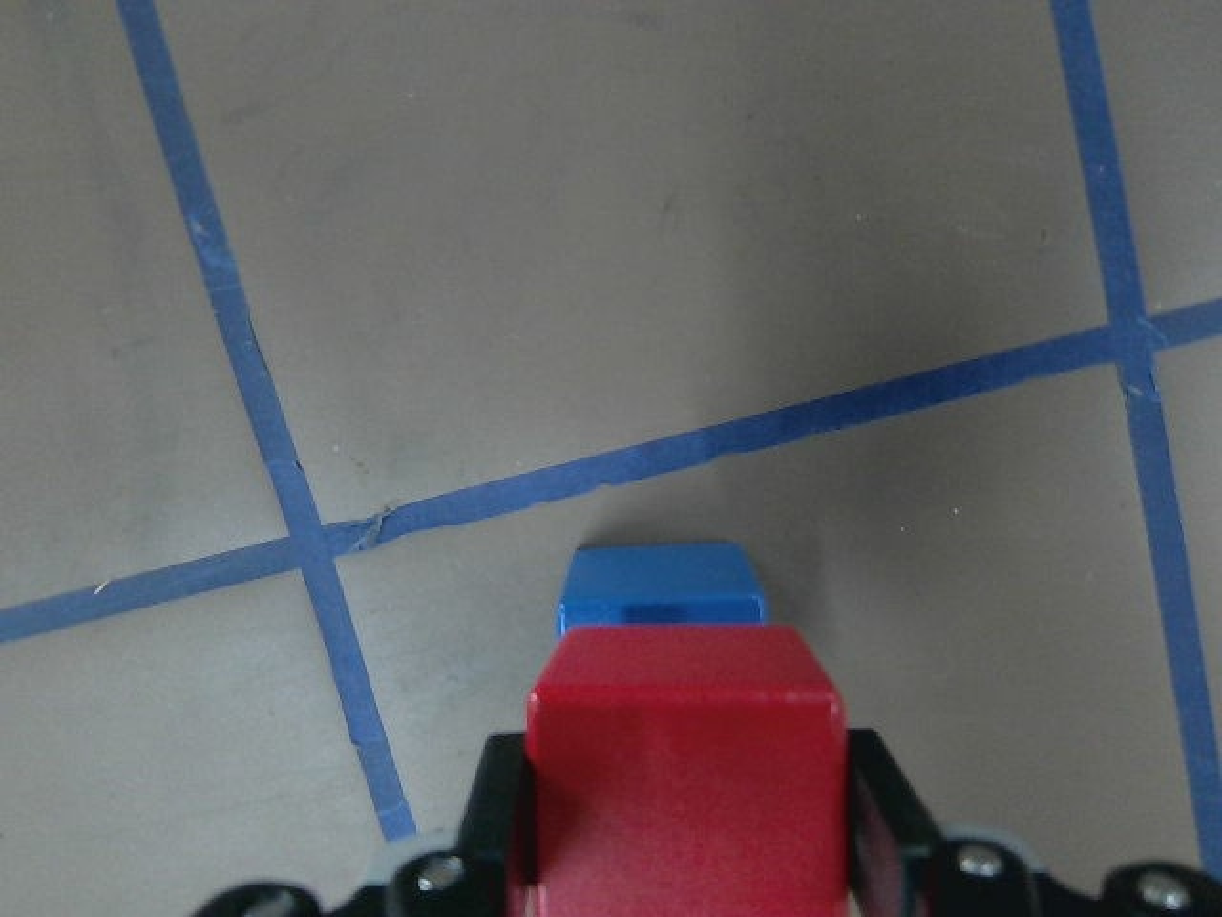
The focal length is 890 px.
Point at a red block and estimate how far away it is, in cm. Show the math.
Position in the image: (684, 746)
Endpoints: (535, 770), (844, 770)
Apparent size = 844 - 535 = 309 px
Actual size ≈ 4.9 cm
Distance = focal length * actual size / apparent size = 890 * 4.9 / 309 = 14.1 cm
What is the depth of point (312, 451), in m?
0.252
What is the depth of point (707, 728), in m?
0.141
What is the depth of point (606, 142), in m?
0.236
